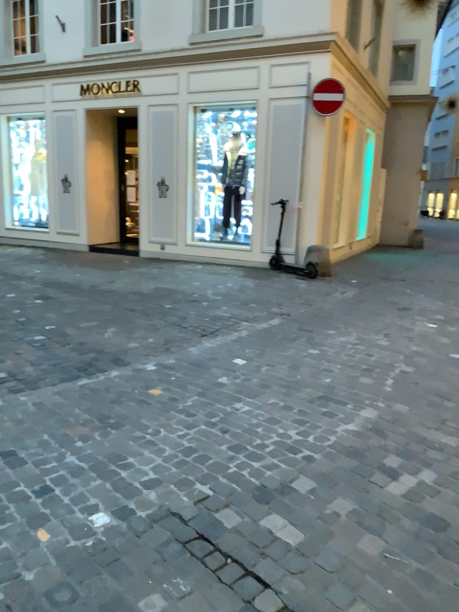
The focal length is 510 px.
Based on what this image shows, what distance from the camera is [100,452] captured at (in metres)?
2.58

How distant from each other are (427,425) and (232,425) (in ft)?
3.73

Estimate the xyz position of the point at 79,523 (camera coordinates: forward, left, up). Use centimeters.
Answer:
(202, 59, -89)

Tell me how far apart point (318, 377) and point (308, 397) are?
0.39 meters

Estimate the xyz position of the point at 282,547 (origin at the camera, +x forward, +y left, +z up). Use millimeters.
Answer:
(1936, -203, -940)

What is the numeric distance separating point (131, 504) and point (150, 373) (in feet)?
5.47

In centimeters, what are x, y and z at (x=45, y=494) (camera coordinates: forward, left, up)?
(220, 79, -84)

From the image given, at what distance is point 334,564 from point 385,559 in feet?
0.66

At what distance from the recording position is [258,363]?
403 cm

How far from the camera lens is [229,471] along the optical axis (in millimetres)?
2420

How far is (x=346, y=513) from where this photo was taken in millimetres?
2143

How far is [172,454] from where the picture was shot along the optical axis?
8.43ft

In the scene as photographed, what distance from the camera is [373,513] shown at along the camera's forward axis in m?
2.15

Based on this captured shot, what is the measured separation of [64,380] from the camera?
3602mm

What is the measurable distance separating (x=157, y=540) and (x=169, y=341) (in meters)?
2.70

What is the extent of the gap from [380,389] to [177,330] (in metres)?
2.15

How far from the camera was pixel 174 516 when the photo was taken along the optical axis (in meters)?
2.08

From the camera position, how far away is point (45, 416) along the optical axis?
3012 millimetres
